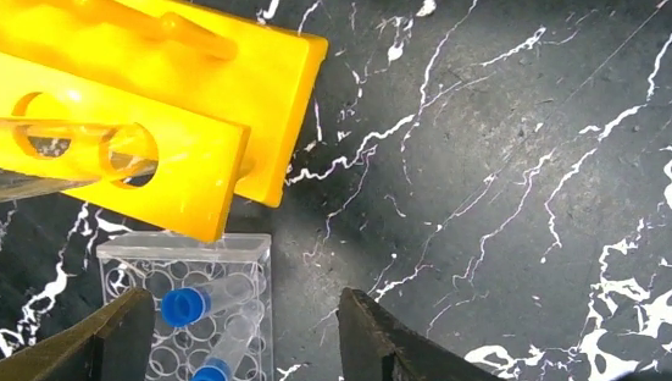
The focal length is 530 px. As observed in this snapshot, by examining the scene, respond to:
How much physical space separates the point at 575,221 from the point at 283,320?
14.2 cm

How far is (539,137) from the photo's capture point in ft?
0.792

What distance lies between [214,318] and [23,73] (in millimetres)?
142

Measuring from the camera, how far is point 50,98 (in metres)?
0.169

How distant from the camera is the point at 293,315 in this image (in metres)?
0.262

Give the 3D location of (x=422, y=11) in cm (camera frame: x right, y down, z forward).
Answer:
(3.6, -7.5, 23.8)

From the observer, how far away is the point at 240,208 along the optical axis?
0.842ft

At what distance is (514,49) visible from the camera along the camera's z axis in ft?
0.778

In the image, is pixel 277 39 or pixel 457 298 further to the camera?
pixel 457 298

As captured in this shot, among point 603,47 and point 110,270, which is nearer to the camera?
point 603,47

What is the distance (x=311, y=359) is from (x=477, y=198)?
4.44 inches

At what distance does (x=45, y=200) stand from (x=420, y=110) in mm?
195

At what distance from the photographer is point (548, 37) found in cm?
23.6

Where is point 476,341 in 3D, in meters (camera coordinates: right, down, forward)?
(0.066, 0.072, 0.256)

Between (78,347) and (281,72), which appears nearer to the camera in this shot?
(78,347)

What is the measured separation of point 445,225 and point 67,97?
167 millimetres

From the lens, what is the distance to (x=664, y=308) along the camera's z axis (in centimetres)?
24.7

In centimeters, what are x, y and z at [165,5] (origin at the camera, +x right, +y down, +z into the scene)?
(-7.4, -8.0, 22.8)

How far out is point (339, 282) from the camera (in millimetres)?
258

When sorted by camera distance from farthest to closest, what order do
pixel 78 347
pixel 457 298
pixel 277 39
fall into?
pixel 457 298 > pixel 277 39 > pixel 78 347

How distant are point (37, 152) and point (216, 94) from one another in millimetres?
127

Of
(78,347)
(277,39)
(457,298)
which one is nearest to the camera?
(78,347)

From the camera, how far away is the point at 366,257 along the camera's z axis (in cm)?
25.5
